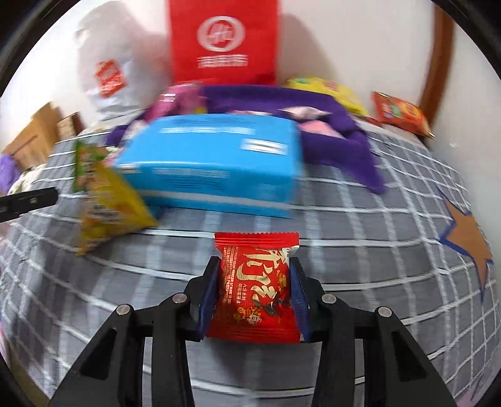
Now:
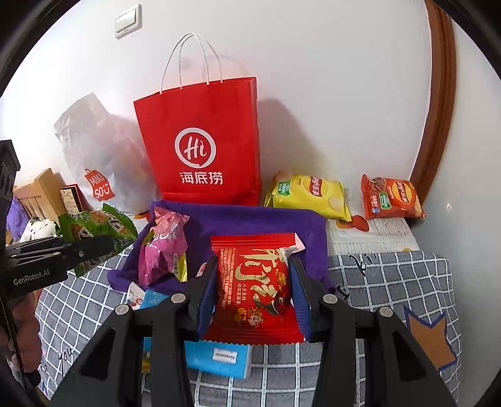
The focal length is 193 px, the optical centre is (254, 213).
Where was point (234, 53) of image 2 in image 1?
out of view
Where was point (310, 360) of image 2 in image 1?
[364, 206]
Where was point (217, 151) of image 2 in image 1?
[244, 37]
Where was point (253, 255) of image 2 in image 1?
moved
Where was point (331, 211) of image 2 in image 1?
[348, 103]
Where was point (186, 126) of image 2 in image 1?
[215, 14]
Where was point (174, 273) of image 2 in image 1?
hidden
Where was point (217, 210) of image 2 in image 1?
[235, 89]
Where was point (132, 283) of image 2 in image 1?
[138, 122]
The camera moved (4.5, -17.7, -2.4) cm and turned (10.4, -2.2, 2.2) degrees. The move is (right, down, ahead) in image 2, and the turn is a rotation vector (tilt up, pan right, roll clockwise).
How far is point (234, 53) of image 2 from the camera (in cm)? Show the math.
Same point in image 1: out of view, so can't triangulate
Depth ≈ 30.4 cm
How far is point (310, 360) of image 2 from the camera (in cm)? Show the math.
Same point in image 1: (364, 206)
Lens distortion: too large to triangulate
Depth ≈ 19.5 cm
